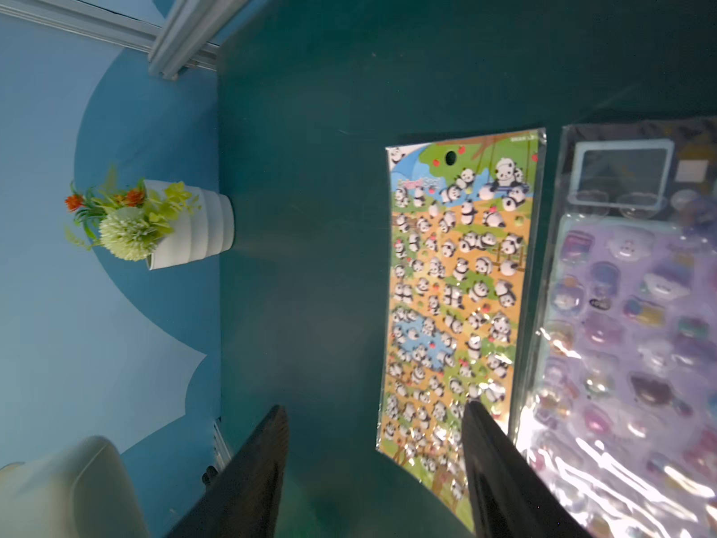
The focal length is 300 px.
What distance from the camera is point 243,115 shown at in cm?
42.6

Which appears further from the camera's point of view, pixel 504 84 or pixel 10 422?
pixel 10 422

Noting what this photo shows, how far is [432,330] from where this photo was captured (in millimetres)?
200

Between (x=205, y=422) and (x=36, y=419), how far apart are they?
0.932ft

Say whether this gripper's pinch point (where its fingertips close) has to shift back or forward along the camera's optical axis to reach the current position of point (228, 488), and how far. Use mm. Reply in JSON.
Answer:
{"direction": "back", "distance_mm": 28}

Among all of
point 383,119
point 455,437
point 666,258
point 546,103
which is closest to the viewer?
point 666,258

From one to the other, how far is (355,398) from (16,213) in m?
0.566

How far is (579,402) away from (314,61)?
0.310 m

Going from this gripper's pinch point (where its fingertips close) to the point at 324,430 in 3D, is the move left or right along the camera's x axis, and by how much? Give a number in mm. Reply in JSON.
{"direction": "left", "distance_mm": 42}

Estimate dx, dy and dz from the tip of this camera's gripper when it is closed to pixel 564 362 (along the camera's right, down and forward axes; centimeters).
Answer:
(9.0, -0.8, 4.5)

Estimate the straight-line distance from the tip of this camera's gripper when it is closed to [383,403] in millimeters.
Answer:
157

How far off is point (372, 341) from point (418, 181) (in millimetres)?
123

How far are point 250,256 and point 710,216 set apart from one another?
0.451m

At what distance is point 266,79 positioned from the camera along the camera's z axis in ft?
1.177

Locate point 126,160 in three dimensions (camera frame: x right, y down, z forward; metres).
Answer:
(-0.390, -0.170, 0.505)

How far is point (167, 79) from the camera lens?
0.504 metres

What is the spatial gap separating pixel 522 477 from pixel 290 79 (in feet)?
1.167

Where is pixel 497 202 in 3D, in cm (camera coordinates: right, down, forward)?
(7.3, -3.3, 15.7)

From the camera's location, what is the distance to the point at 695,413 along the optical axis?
4.30 inches

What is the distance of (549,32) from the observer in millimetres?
132

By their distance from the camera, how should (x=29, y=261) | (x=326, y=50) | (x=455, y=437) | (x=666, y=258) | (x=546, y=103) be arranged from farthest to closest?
(x=29, y=261) > (x=326, y=50) > (x=455, y=437) > (x=546, y=103) > (x=666, y=258)

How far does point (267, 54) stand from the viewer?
0.353 m

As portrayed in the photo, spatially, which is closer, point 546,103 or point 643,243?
point 643,243

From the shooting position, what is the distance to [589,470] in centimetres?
13.7

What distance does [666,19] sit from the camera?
0.341 ft

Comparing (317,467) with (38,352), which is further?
(38,352)

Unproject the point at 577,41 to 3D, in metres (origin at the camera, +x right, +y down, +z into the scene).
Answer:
(0.094, -0.091, 0.124)
